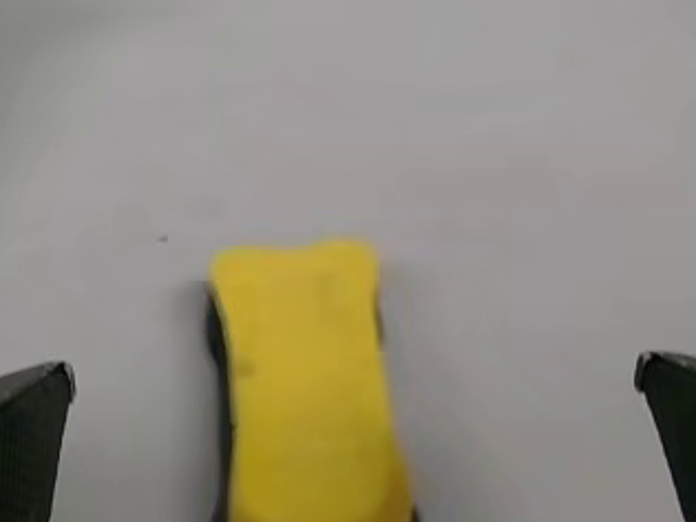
Q1. camera to point [71, 299] distance pls
A rough figure will do. Tell me briefly.
A1. The depth of point [71, 299] is 19 cm.

Q2. Point to an eraser. (Use can't see it if it's out of view.)
A2. [310, 410]

